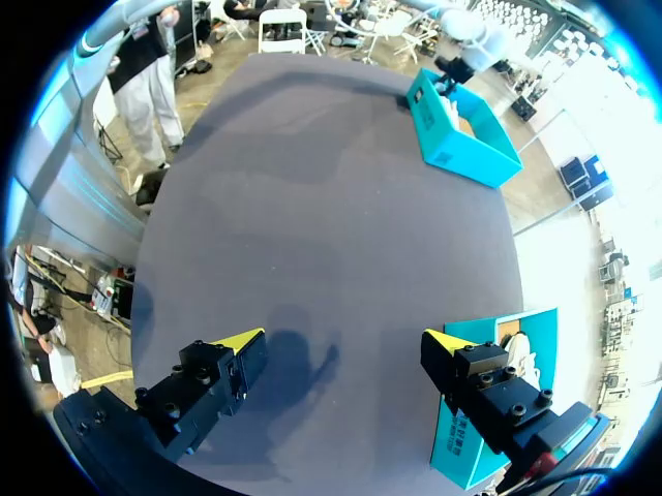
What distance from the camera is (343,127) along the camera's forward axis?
1.633 feet

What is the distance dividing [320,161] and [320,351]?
1.260ft

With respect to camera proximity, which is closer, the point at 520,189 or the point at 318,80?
the point at 318,80

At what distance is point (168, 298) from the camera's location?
11.68 inches

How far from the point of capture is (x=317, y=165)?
443mm

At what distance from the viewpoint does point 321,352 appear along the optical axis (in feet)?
1.113

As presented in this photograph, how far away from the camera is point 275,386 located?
304 mm

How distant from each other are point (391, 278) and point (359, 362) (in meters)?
0.167

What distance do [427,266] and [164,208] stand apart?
0.576 metres

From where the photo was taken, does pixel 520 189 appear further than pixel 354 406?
Yes

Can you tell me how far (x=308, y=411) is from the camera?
0.989 feet

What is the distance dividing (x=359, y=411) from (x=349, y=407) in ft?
0.073

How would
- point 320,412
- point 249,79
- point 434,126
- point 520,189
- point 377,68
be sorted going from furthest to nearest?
point 520,189 > point 377,68 > point 249,79 > point 434,126 > point 320,412

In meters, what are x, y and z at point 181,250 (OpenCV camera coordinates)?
(-0.310, -0.007, 0.327)

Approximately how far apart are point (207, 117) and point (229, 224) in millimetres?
367

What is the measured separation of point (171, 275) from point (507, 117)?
5136 mm

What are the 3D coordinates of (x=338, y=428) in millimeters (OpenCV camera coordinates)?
(-12, 315, 301)

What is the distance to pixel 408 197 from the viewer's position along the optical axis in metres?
0.472

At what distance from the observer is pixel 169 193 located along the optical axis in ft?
1.139

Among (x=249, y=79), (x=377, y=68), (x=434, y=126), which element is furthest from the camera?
(x=377, y=68)

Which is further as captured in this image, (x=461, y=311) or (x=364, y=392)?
(x=461, y=311)

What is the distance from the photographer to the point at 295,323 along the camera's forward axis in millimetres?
344

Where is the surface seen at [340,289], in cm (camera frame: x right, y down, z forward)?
(-0.8, 6.3, 37.9)
